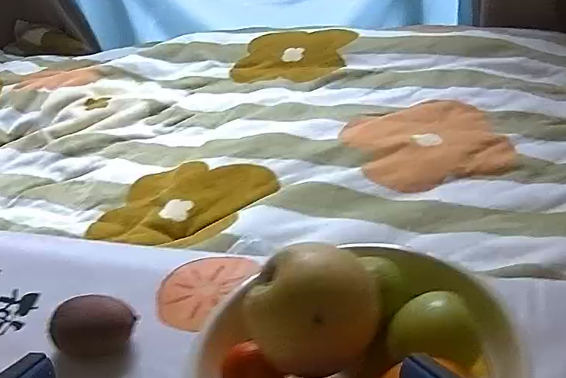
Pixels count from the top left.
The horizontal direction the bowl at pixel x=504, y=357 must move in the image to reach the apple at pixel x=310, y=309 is left.
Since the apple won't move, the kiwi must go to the right in the image to meet it.
